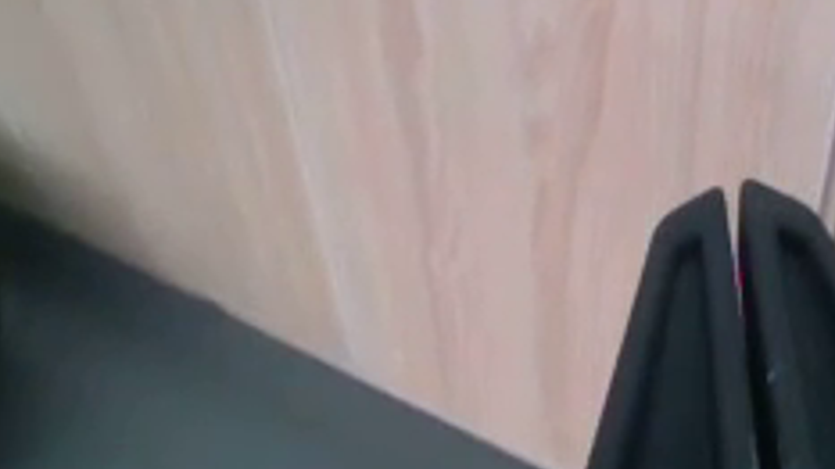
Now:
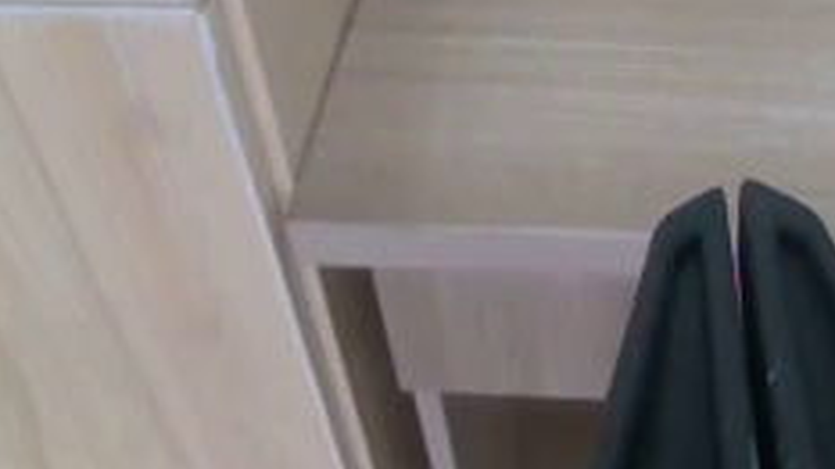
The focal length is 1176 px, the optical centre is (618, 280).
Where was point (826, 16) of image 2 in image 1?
out of view
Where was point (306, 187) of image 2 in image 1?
out of view
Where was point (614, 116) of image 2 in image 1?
out of view
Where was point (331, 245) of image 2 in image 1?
out of view
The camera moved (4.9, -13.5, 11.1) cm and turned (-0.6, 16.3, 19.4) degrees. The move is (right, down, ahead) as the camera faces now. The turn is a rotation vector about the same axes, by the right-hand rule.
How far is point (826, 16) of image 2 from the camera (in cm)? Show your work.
In image 1: out of view, so can't triangulate
Estimated depth ~ 60.4 cm
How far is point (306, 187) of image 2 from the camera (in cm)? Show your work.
In image 1: out of view, so can't triangulate
Estimated depth ~ 52.3 cm
